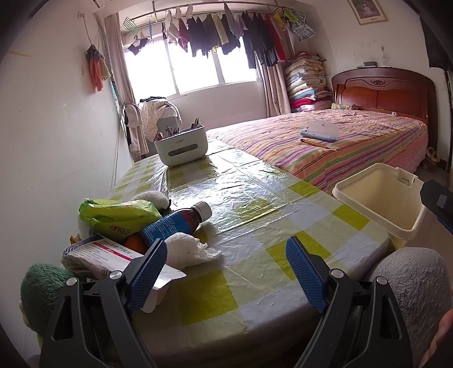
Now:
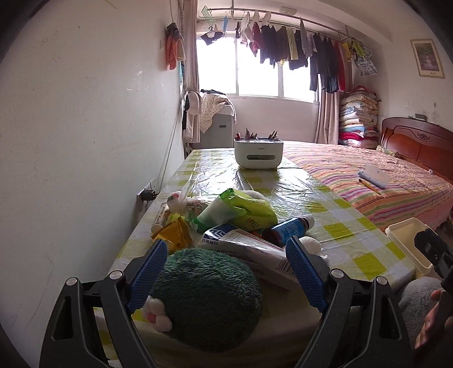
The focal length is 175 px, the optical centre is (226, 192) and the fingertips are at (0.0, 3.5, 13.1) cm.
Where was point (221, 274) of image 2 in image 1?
[40, 283]
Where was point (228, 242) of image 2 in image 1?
[70, 255]
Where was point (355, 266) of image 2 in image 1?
[269, 259]
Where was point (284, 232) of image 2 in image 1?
[154, 232]
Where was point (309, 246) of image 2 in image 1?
[175, 245]
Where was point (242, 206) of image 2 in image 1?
[98, 215]
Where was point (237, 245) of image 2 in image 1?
[75, 258]
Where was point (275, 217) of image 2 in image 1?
[152, 216]
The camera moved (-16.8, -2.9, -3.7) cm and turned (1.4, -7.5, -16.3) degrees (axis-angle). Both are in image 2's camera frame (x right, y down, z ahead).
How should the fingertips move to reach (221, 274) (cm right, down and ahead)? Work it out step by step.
Match in image 1: (40, 283)
Lens distortion: too large to triangulate
Depth by eye ~ 12.5 cm
Right of the camera ~ -0.4 cm
Down from the camera ~ 6.3 cm
From the fingertips = (right, down, depth) - fingertips = (-0.4, 6.3, 12.5) - (0.0, 3.5, 13.1) = (-0.4, 2.8, -0.6) cm
Between the fingers? no
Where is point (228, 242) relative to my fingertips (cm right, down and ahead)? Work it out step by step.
Match in image 1: (70, 255)
Lens distortion: too large to triangulate
Depth by eye ~ 18.3 cm
Right of the camera ~ 0.2 cm
Down from the camera ~ 5.4 cm
From the fingertips = (right, down, depth) - fingertips = (0.2, 5.4, 18.3) - (0.0, 3.5, 13.1) = (0.2, 1.9, 5.2) cm
Between the fingers? no
